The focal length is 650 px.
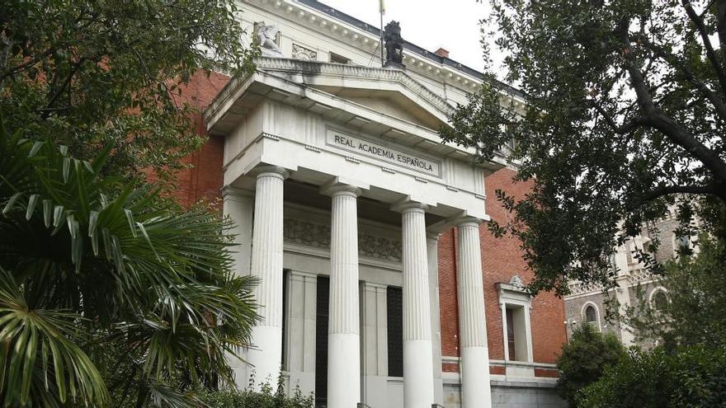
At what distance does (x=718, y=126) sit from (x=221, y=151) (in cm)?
1286

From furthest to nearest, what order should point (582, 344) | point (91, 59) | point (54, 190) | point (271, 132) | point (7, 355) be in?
point (582, 344) > point (271, 132) > point (91, 59) > point (54, 190) > point (7, 355)

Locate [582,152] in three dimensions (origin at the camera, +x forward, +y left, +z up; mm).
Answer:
(11898, -4001, 946)

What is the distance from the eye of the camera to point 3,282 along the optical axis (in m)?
4.73

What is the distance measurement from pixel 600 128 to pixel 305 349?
35.8 ft

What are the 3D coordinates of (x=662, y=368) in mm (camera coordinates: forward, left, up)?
(9758, -4476, -2450)

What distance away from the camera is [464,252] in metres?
20.1

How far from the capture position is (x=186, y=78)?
10617mm

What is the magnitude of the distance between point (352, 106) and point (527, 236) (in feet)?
24.1

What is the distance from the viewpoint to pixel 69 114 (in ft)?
33.1

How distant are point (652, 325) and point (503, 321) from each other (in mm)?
7312

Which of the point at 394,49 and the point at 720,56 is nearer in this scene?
the point at 720,56

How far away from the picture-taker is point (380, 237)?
71.8ft

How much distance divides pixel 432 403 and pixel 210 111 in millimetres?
10184

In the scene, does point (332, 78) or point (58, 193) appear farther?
point (332, 78)

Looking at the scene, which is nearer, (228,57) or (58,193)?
(58,193)

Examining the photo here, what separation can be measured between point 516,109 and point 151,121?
2043cm

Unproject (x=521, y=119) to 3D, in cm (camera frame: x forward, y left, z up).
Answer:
(1276, -310, 164)

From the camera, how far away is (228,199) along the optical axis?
18.2 metres

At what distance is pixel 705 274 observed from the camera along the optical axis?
25.1m

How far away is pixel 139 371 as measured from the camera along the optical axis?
6.94m

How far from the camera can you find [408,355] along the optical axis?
17.4 m

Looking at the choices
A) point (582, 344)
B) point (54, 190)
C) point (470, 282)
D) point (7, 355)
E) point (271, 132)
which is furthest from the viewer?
point (582, 344)
